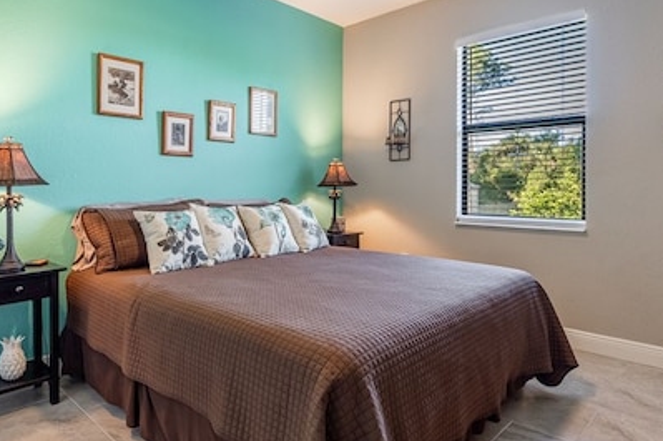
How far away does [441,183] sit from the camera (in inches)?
155

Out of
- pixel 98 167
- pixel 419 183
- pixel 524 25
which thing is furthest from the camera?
pixel 419 183

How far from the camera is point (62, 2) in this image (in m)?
2.37

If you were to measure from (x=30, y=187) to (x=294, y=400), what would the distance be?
197 centimetres

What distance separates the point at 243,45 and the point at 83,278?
2.18 meters

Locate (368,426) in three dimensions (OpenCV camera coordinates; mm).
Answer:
(88, 564, 1324)

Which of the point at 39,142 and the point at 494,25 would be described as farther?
the point at 494,25

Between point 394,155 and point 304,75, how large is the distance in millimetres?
1097

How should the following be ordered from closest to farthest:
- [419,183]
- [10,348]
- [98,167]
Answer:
[10,348] → [98,167] → [419,183]

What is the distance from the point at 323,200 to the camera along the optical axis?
4445mm

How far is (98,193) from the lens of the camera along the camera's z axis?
264cm

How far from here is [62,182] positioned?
245 cm

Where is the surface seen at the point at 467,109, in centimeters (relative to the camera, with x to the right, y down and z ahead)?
(108, -92, 385)

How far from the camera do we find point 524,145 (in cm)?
365

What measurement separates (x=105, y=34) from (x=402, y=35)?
2.55 meters

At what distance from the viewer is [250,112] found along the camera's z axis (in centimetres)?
360

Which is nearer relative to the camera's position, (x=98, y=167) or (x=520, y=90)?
(x=98, y=167)

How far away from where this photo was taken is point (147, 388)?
1924 millimetres

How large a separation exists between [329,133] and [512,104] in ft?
5.26

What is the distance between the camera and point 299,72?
13.2ft

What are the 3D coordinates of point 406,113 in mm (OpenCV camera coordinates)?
(631, -953, 4075)

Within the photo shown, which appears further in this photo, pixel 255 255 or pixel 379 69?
pixel 379 69

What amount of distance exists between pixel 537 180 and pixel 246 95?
230 cm
